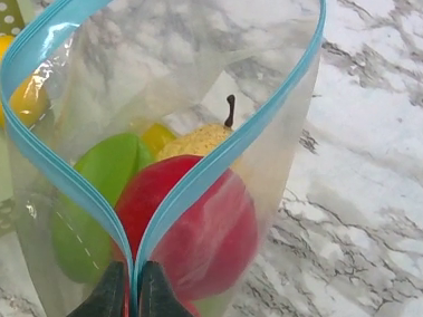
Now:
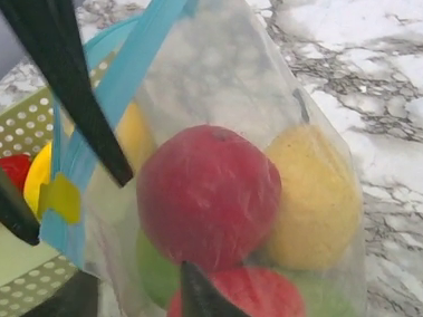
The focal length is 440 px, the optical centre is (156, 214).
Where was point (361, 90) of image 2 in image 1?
[257, 77]
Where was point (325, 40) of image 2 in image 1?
[233, 12]
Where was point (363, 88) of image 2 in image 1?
[260, 75]
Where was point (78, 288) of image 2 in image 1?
on the gripper
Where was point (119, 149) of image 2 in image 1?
moved
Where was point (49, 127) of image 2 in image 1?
out of view
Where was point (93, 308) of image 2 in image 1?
on the gripper
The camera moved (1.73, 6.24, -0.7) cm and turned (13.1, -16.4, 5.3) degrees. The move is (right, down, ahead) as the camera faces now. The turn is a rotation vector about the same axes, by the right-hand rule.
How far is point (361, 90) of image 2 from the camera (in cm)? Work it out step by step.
Same point in image 1: (257, 77)
Lens distortion: small
Corrected for the turn = (257, 77) rotated by (-13.1, 16.4, -5.3) degrees = (385, 158)
Disparity in y = 158 − 90 = 68 px
Pixels from centre = 158 − 214 = -56 px
Depth = (focal length × move down − pixels from centre × move ahead) ÷ disparity = (440 × 6.24 − (-56) × (-0.7)) ÷ 68 = (2745.6 − 39.2) ÷ 68 = 2706.4 ÷ 68 = 39.8 cm
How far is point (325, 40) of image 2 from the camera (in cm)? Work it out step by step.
Same point in image 1: (233, 12)
Lens distortion: small
Corrected for the turn = (233, 12) rotated by (-13.1, 16.4, -5.3) degrees = (346, 101)
Disparity in y = 101 − 40 = 61 px
Pixels from centre = 101 − 214 = -113 px
Depth = (focal length × move down − pixels from centre × move ahead) ÷ disparity = (440 × 6.24 − (-113) × (-0.7)) ÷ 61 = (2745.6 − 79.1) ÷ 61 = 2666.5 ÷ 61 = 43.7 cm
